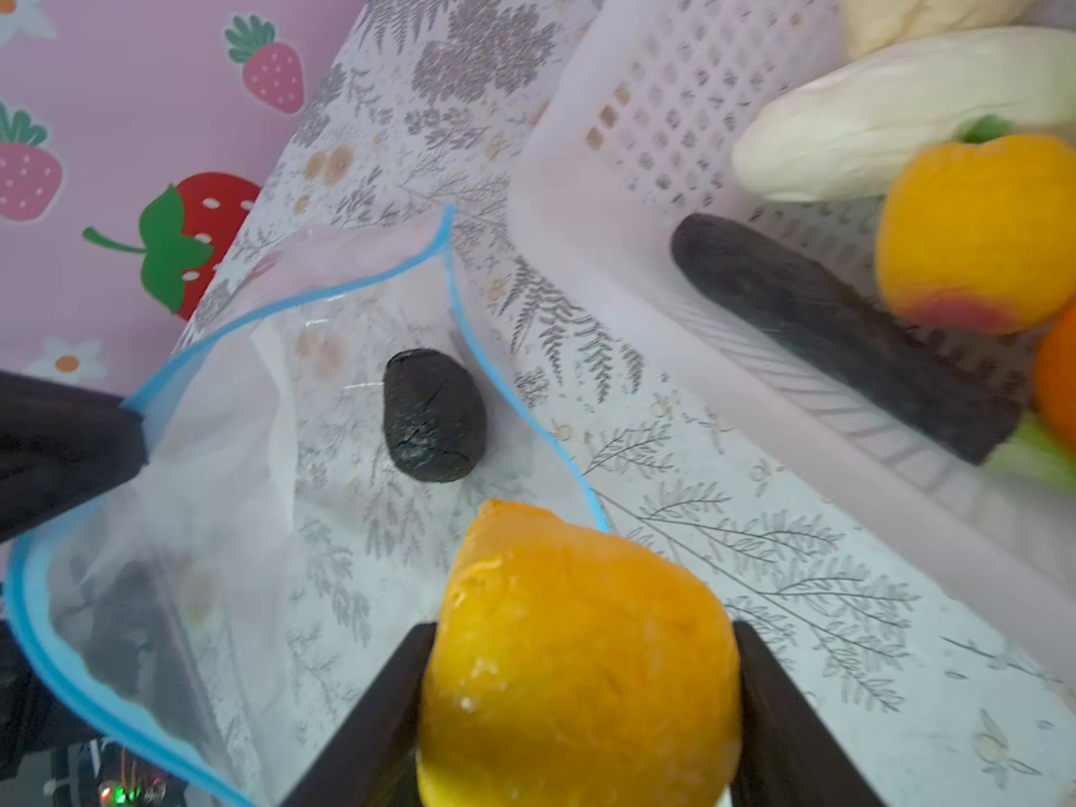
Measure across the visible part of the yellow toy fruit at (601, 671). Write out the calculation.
Actual size ~ 4.5 cm
Opposite edges: (426, 671), (738, 671)
Size in the image = 738 - 426 = 312 px
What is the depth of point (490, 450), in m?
0.320
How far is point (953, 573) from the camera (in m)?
0.115
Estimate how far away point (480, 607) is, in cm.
7.8
